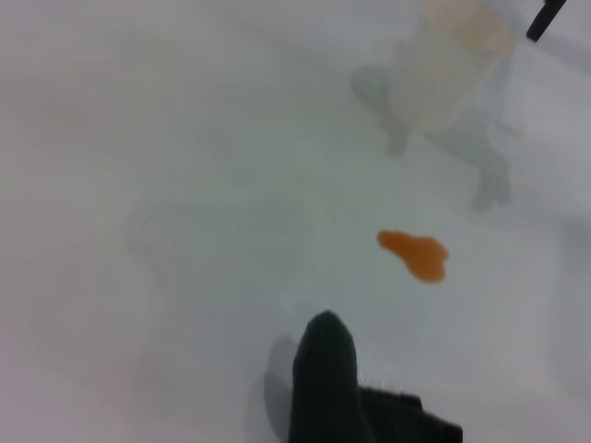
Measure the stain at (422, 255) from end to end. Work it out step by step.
Real size ≈ 3.9 cm
Edges: (396, 231), (445, 275)
Size in the image = √((445 - 396)² + (275 - 231)²) = 66 px
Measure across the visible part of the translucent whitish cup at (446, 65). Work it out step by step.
Real size ≈ 5.5 cm
Edges: (407, 52), (485, 78)
Size in the image = √((485 - 407)² + (78 - 52)²) = 82 px
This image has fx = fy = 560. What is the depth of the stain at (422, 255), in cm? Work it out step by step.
Distance = focal length · real size / size in the image = 560 · 3.9 / 66 = 33.1 cm
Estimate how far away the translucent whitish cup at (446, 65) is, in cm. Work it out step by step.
Distance = focal length · real size / size in the image = 560 · 5.5 / 82 = 37.6 cm
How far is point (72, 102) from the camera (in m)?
0.341
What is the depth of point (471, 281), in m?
0.345
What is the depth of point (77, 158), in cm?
31.6
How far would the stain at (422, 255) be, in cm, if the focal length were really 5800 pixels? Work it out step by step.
Distance = focal length · real size / size in the image = 5800 · 3.9 / 66 = 342.7 cm
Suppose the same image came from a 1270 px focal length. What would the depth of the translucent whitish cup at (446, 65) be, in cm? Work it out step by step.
Distance = focal length · real size / size in the image = 1270 · 5.5 / 82 = 85.2 cm
